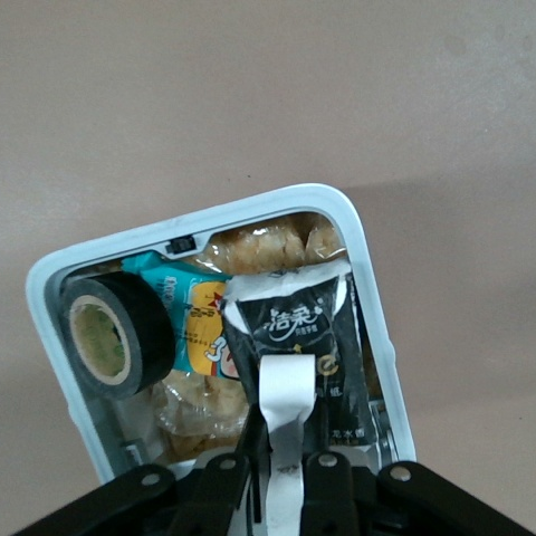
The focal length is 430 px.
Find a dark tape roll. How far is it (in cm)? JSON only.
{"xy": [118, 328], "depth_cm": 17.4}
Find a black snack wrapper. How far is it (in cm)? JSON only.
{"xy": [293, 312], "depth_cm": 16.1}
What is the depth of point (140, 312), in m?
0.174
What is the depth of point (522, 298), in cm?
28.3
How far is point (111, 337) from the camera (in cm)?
18.7
